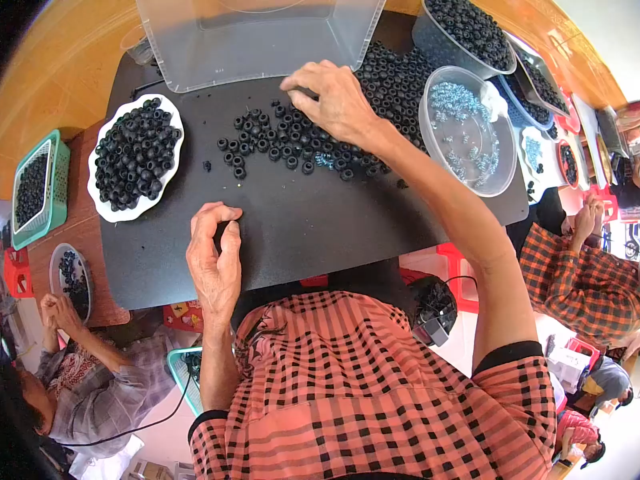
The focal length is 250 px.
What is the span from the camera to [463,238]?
0.25 m

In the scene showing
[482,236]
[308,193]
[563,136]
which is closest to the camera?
[482,236]

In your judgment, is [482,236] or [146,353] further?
[146,353]

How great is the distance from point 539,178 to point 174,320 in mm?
1410

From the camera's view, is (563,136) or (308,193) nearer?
(308,193)

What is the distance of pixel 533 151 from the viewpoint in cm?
50.1

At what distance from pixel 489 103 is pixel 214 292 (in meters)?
0.56

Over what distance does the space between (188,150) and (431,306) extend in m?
0.78

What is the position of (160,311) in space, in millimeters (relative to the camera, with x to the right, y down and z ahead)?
(-662, 293, 825)

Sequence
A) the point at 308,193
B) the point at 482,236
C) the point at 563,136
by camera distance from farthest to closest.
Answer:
the point at 563,136 → the point at 308,193 → the point at 482,236

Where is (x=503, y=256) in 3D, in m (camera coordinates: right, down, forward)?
(0.206, 0.021, 0.223)

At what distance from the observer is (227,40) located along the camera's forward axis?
28.4 centimetres

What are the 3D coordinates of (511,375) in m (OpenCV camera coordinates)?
(0.166, 0.125, 0.146)

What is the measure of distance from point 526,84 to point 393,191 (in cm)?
45.8

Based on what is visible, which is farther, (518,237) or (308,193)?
(518,237)

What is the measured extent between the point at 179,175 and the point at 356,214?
250mm

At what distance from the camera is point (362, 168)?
1.050ft

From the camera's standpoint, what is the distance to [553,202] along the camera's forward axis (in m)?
0.57

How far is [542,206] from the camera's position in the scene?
0.58 m

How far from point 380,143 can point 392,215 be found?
131mm

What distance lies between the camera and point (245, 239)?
30.8 cm

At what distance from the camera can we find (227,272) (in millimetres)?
244

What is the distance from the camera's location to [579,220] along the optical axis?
44.2 centimetres
